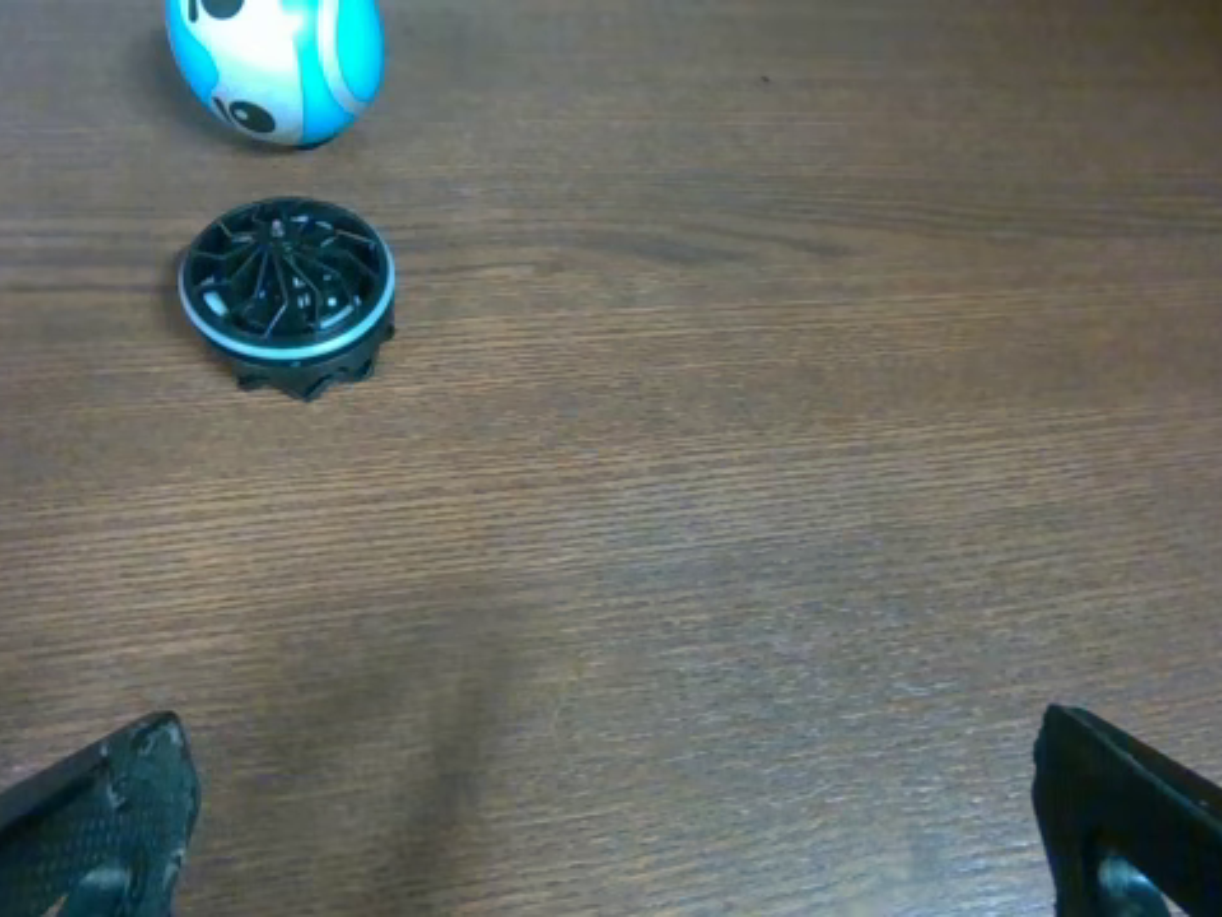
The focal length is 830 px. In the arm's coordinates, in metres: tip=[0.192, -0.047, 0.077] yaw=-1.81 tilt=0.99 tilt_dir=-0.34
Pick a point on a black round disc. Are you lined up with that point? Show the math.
Black round disc: at (288, 294)
Where the gripper would land if it went straight down: (528, 851)
Gap right in the picture ≈ -0.067 m
Gap up in the picture ≈ 0.122 m
Picture right, in the arm's axes = (cos(yaw), sin(yaw)) = (cos(-1.81), sin(-1.81)) = (-0.237, -0.972)
Picture up, in the arm's axes = (-sin(yaw), cos(yaw)) = (0.972, -0.237)
Move = gap right × picture right + gap up × picture up = -0.067 × (-0.237, -0.972) + 0.122 × (0.972, -0.237) = (0.134, 0.036) m
Target = tip + move = (0.192, -0.047) + (0.134, 0.036) = (0.326, -0.011) m
Length of the move = √(0.134² + 0.036²) = 0.139 m
Lined up (within 0.02 m)? 0.139 ≥ 0.02, so no
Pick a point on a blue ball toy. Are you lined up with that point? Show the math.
Blue ball toy: at (273, 59)
Where the gripper would land if it went straight down: (528, 851)
Gap right in the picture ≈ -0.082 m
Gap up in the picture ≈ 0.189 m
Picture right, in the arm's axes = (cos(yaw), sin(yaw)) = (cos(-1.81), sin(-1.81)) = (-0.237, -0.972)
Picture up, in the arm's axes = (-sin(yaw), cos(yaw)) = (0.972, -0.237)
Move = gap right × picture right + gap up × picture up = -0.082 × (-0.237, -0.972) + 0.189 × (0.972, -0.237) = (0.203, 0.035) m
Target = tip + move = (0.192, -0.047) + (0.203, 0.035) = (0.395, -0.012) m
Length of the move = √(0.203² + 0.035²) = 0.206 m
Lined up (within 0.02 m)? 0.206 ≥ 0.02, so no
